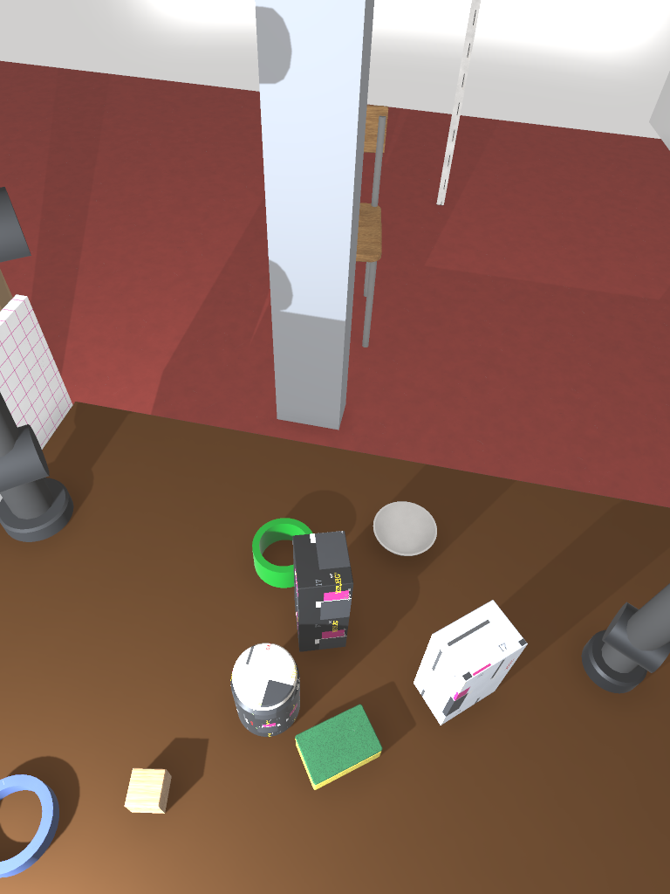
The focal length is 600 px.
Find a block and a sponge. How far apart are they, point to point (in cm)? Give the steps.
Block: pixel (148, 790), depth ≈ 70.9 cm
Sponge: pixel (338, 746), depth ≈ 75.5 cm
Difference in the image plane ≈ 22.6 cm
Depth difference = 75.5 - 70.9 = 4.6 cm
Straight-line distance = √(difference in the image plane² + depth difference²) = √(22.6² + 4.6²) = 23.1 cm
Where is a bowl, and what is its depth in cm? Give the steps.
Location: (405, 528)
Edges: (373, 528), (436, 528)
Size in pixels = 436 - 373 = 63 px
Physical size ≈ 10.3 cm
Depth = focal length · physical size / size in pixels = 600 · 10.3 / 63 = 98.1 cm
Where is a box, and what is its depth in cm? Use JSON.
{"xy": [468, 661], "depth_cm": 69.6}
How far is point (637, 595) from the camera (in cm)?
94.3
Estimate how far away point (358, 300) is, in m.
2.90
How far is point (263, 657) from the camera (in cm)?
74.1
